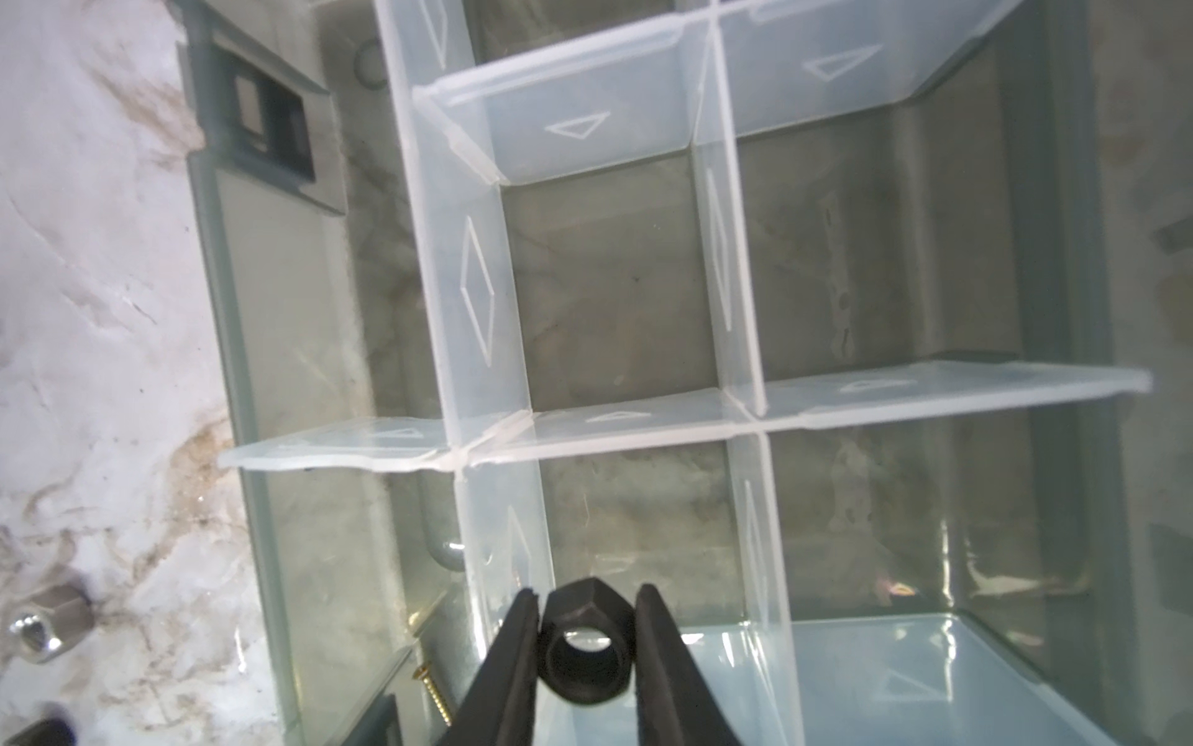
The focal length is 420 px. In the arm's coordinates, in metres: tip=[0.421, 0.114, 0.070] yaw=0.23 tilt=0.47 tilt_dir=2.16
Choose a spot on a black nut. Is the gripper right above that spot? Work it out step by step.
Black nut: pixel (586, 677)
Spot straight below the gripper: (584, 611)
Error right in the image ≈ 0.001 m
Error up in the image ≈ -0.008 m
Image right, in the arm's axes = (cos(yaw), sin(yaw)) = (cos(0.23), sin(0.23)) = (0.974, 0.228)
Image up, in the arm's axes = (-sin(yaw), cos(yaw)) = (-0.228, 0.974)
Move = error right × image right + error up × image up = 0.001 × (0.974, 0.228) + (-0.008) × (-0.228, 0.974) = (0.003, -0.008) m
Goal = tip + move = (0.421, 0.114) + (0.003, -0.008) = (0.424, 0.106) m
Length of the move = √(0.003² + (-0.008)²) = 0.009 m
Lined up (within 0.02 m)? 0.009 < 0.02, so yes
